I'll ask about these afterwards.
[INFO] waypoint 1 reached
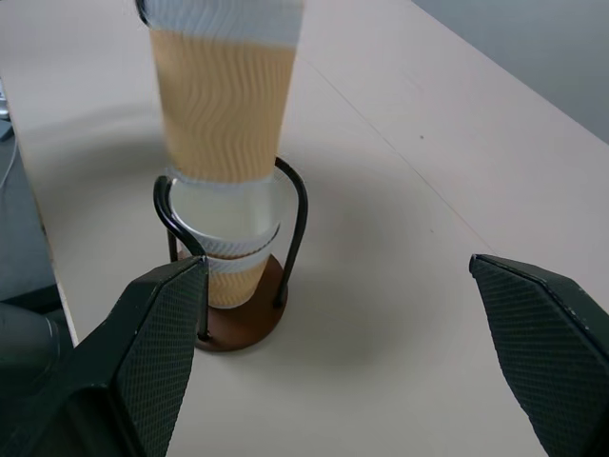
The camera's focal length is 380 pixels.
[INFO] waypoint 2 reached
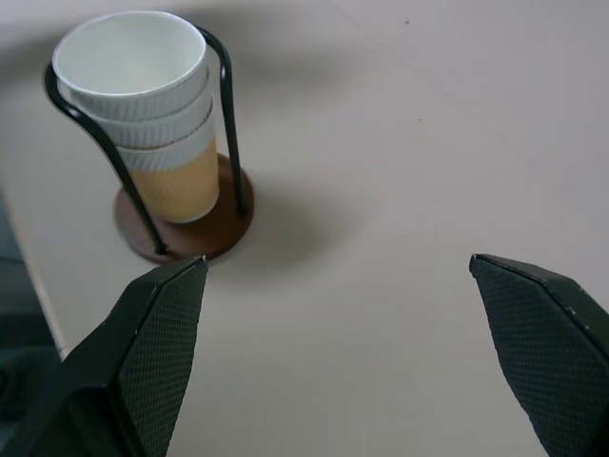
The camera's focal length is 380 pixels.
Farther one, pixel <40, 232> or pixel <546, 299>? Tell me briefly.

Pixel <40, 232> is deeper.

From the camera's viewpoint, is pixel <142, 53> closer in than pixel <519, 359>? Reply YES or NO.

NO

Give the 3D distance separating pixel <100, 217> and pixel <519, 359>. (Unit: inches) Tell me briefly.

About 11.3 inches.

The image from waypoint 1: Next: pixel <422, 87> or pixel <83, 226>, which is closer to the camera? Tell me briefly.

Pixel <83, 226>, I think.

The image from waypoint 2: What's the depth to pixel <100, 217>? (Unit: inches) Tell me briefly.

It's 11.2 inches away.

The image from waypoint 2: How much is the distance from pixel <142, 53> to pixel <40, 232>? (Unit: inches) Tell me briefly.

Roughly 6.3 inches in a straight line.

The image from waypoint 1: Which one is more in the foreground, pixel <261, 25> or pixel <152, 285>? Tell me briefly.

I'd say pixel <152, 285>.

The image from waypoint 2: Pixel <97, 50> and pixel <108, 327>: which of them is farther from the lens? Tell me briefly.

Pixel <97, 50>, it's more distant.

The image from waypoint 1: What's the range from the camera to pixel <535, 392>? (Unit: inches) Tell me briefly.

About 3.0 inches from the camera.

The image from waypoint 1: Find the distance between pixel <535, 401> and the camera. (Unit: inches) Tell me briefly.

Pixel <535, 401> sits about 3.0 inches away.

